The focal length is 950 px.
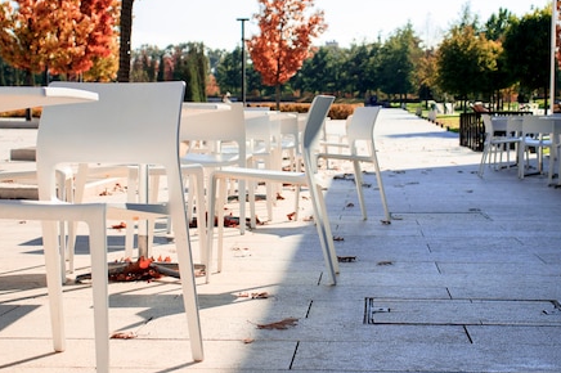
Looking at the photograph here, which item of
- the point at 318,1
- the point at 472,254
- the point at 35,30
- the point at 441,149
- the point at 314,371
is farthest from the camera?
the point at 318,1

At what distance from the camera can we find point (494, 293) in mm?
4763

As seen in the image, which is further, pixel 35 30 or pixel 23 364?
pixel 35 30

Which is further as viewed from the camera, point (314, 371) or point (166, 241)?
point (166, 241)

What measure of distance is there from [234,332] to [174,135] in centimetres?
90

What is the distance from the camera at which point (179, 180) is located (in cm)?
348

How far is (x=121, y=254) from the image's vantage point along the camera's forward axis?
6095 millimetres

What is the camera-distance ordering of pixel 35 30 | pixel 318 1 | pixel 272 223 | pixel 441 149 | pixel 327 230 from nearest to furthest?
pixel 327 230, pixel 272 223, pixel 441 149, pixel 35 30, pixel 318 1

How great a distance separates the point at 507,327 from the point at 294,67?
135 feet

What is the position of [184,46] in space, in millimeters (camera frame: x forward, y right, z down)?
(70100, -7112, -10360)

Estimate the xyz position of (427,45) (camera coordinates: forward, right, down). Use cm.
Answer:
(7552, 1182, -1130)

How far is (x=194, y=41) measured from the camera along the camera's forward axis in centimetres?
5675

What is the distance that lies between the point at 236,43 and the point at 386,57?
12.6 meters

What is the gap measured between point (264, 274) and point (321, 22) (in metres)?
39.3

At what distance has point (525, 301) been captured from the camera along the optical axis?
4574mm

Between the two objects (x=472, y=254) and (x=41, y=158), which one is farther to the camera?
(x=472, y=254)

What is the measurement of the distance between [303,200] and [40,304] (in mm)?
5290

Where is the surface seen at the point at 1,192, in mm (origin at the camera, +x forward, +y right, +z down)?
(8913, -2616, 54)

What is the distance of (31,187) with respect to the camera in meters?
9.02

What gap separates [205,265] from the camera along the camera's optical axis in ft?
17.2

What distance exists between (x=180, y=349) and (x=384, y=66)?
7547 cm

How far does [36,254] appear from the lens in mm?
6043

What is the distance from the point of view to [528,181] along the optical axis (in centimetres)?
1211
